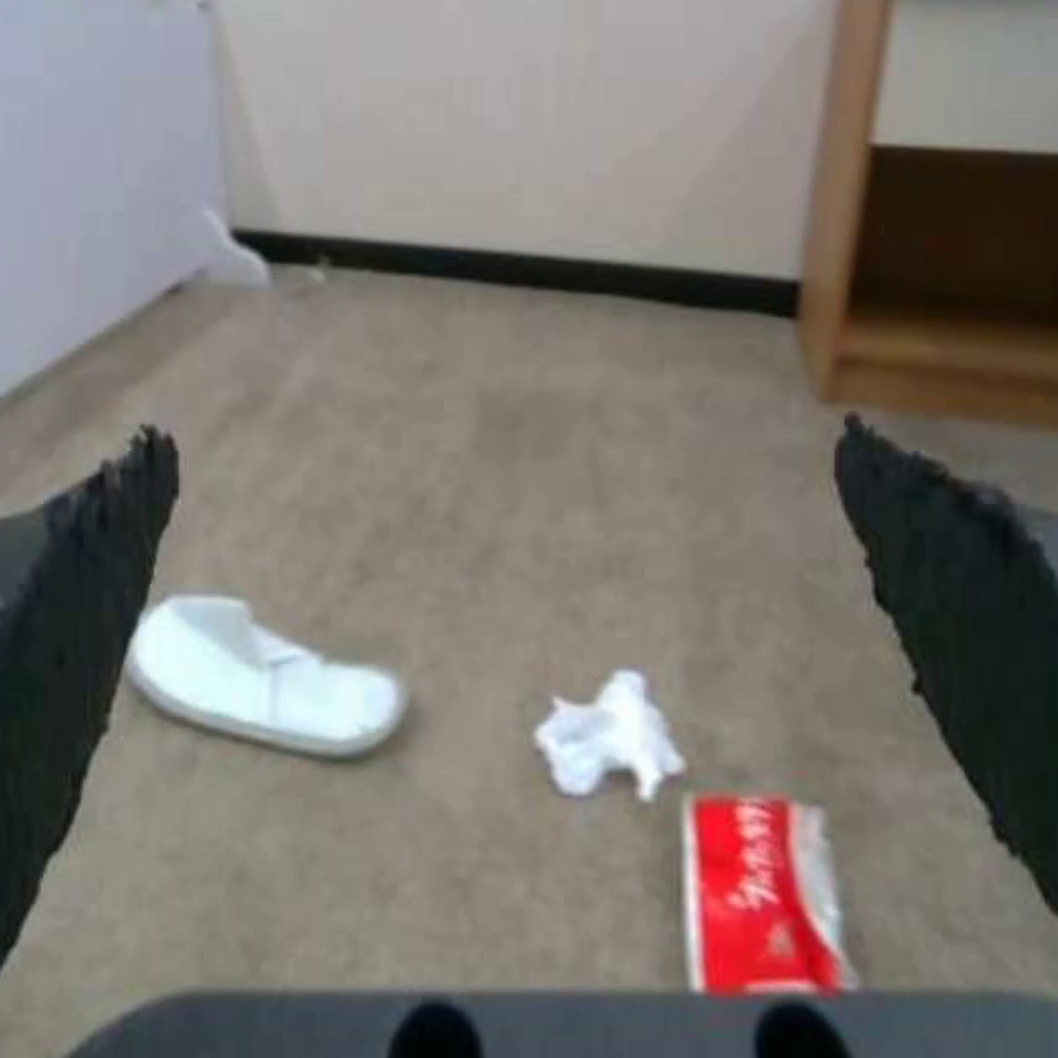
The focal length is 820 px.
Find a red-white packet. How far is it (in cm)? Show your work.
Position in the image: (766, 888)
Opposite edges: (683, 895), (837, 889)
Span in the image = √((837 − 683)² + (895 − 889)²) = 154 px
Real span ≈ 9.2 cm
Distance from the camera = focal length × real span ÷ span in the image = 820 × 9.2 ÷ 154 = 49.0 cm
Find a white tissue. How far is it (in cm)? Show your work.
Position in the image: (606, 735)
Opposite edges: (550, 774), (666, 721)
Span in the image = √((666 − 550)² + (774 − 721)²) = 128 px
Real span ≈ 9.9 cm
Distance from the camera = focal length × real span ÷ span in the image = 820 × 9.9 ÷ 128 = 63.4 cm
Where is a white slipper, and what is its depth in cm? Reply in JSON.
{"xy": [266, 681], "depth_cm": 67.7}
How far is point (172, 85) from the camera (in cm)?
143.5
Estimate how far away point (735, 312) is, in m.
1.423
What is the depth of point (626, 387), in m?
1.189
